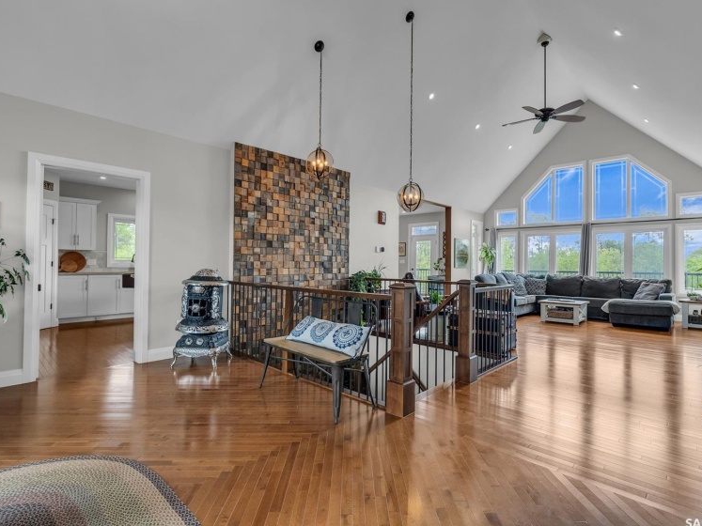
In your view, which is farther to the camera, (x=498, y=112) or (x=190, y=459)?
(x=498, y=112)

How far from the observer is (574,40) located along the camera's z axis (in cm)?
537

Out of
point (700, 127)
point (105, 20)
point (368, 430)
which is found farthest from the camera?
point (700, 127)

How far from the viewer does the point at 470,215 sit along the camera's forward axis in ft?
34.2

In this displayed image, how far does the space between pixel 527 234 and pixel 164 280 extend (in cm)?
939

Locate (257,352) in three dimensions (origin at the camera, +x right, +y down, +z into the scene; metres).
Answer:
(-1.33, 1.29, 5.31)

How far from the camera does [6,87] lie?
3.47 meters

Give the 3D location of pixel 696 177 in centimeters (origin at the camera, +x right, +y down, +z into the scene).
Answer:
(766, -190, 782)

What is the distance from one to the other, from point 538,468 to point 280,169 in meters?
4.87

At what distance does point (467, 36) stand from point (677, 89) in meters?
2.84

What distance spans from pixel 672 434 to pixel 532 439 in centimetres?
102

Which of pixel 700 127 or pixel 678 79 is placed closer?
pixel 678 79

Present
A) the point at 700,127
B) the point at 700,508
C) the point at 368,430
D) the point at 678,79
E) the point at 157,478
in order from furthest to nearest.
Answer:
the point at 700,127
the point at 678,79
the point at 368,430
the point at 700,508
the point at 157,478

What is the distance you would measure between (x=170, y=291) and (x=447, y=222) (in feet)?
22.6

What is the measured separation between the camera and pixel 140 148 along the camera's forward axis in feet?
14.2

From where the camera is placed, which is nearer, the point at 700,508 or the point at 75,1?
the point at 700,508

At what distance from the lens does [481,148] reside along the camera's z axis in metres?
7.95

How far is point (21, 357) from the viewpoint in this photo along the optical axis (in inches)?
143

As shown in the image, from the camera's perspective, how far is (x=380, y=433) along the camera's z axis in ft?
8.50

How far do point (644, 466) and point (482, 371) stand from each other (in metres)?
1.91

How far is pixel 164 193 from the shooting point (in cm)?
453

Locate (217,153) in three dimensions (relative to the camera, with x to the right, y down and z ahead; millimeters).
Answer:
(-1802, -1485, 5034)

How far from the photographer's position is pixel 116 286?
7231mm
